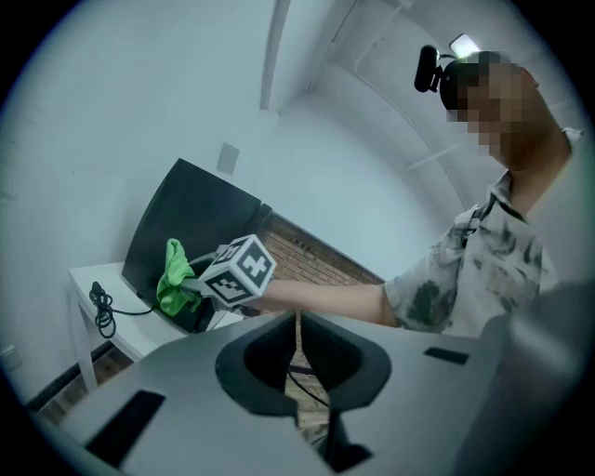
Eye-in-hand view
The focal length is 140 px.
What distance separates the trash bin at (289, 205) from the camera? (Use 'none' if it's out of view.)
none
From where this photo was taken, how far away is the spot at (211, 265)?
18.1 cm
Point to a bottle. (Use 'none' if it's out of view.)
none
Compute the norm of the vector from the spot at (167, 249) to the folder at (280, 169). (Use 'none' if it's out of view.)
none
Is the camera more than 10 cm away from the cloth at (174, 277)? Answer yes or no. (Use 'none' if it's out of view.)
Yes
